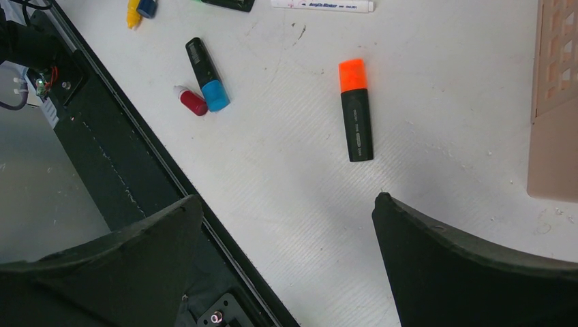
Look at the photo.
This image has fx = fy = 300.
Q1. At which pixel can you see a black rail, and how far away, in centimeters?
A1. (136, 163), 42.7 cm

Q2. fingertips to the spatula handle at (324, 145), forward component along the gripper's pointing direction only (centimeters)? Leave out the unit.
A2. can't see any spatula handle

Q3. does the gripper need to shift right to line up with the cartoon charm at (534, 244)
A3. not in view

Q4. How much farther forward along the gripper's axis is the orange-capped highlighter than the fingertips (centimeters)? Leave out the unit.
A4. 15.4

